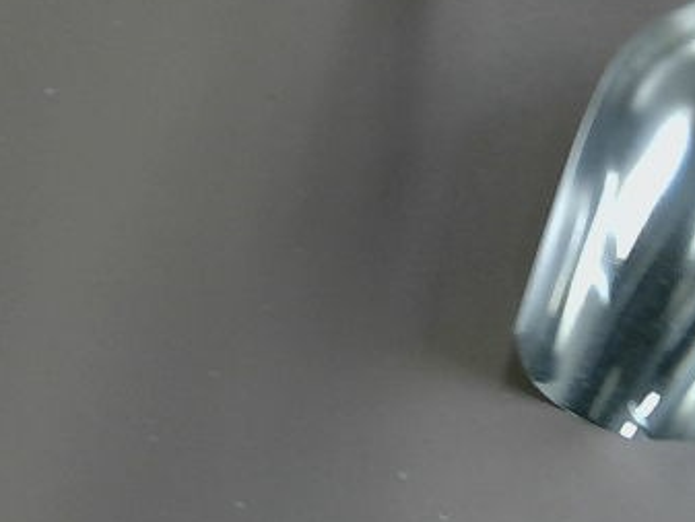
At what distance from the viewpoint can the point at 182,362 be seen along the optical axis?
327 mm

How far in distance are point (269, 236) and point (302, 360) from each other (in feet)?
0.144

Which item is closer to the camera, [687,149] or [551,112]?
[687,149]

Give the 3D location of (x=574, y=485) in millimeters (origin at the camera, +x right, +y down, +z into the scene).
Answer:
(75, 74, 313)

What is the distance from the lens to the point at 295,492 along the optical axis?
32.0 centimetres

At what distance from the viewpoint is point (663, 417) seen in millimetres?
295

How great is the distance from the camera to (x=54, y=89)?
342 mm

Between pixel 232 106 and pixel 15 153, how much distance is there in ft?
0.250

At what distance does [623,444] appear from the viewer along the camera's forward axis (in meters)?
0.313

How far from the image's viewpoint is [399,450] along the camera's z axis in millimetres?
318

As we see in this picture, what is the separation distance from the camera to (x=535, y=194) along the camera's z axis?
0.325 metres

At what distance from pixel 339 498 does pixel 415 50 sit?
0.156 meters

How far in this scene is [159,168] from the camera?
0.336 meters

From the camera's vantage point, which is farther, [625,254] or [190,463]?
[190,463]

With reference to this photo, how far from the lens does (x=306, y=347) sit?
325 millimetres

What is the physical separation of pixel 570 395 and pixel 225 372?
0.376 ft

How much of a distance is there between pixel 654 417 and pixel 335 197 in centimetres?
12.8

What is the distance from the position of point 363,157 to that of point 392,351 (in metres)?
0.068

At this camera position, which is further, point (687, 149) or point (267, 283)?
point (267, 283)

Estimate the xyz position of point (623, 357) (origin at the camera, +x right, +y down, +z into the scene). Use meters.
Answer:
(0.088, 0.031, 0.301)

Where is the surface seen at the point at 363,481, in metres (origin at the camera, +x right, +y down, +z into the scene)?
(0.006, 0.073, 0.318)
